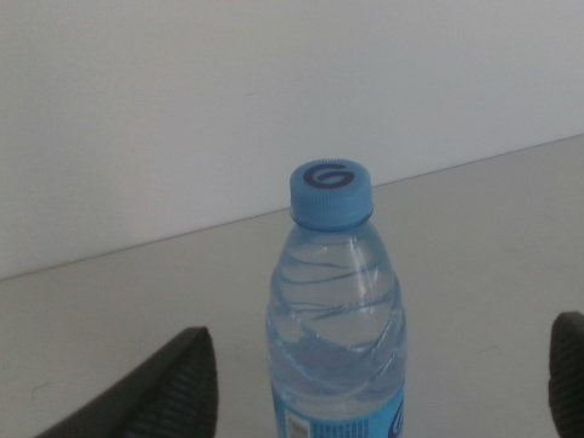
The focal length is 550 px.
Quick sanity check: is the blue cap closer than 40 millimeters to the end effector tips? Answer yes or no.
no
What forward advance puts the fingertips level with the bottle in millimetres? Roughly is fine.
98 millimeters
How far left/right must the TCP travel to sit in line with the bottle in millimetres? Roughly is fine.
left by 18 millimeters
